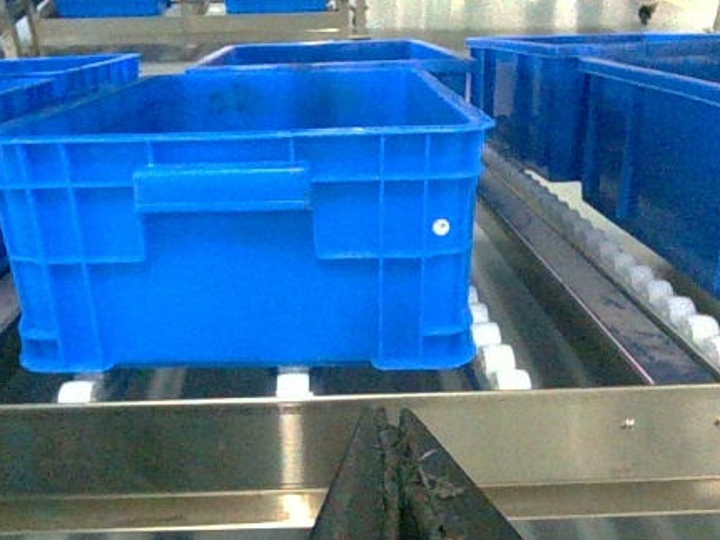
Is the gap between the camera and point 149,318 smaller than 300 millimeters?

no

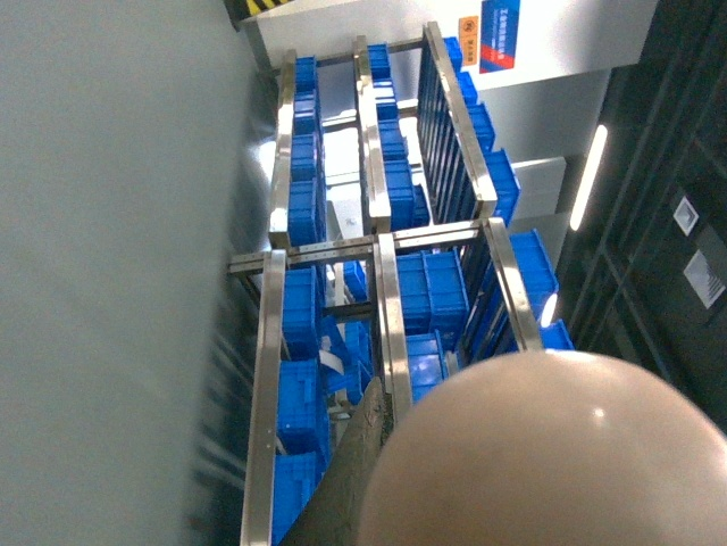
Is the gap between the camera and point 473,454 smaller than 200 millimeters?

yes

